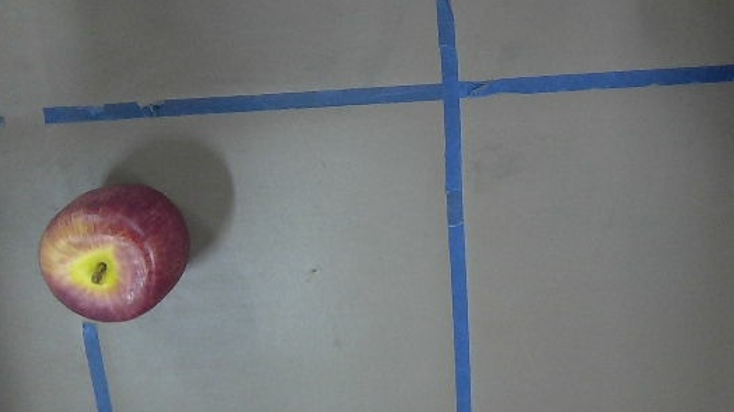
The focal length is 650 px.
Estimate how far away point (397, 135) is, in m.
0.399
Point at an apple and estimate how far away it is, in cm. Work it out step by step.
Location: (115, 247)
Edges: (63, 302), (167, 198)
Apparent size = sqrt((167 - 63)^2 + (302 - 198)^2) = 147 px
True size: about 7.9 cm
Depth = focal length * true size / apparent size = 650 * 7.9 / 147 = 34.9 cm
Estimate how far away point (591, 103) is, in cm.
39.3
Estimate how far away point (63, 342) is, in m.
0.435
